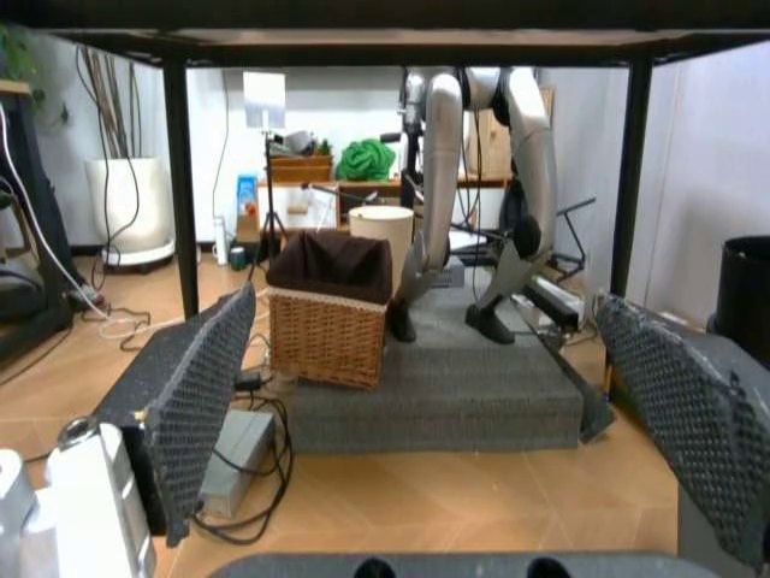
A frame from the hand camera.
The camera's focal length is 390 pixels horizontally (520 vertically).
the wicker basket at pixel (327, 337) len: 29.2 centimeters
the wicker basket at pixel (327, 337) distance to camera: 101.5 centimeters
